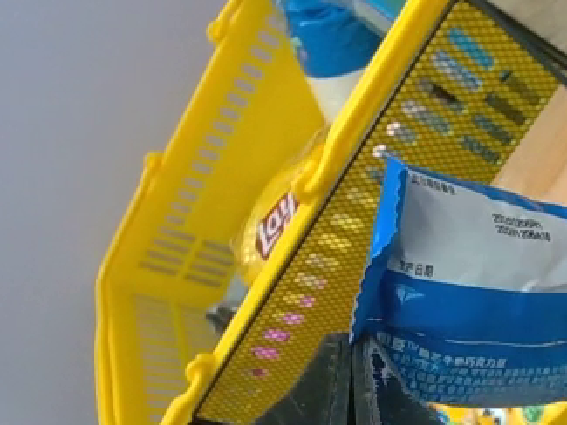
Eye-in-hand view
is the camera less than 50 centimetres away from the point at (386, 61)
yes

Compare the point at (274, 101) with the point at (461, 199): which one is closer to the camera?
the point at (461, 199)

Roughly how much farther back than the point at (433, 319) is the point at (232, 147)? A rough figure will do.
55 centimetres

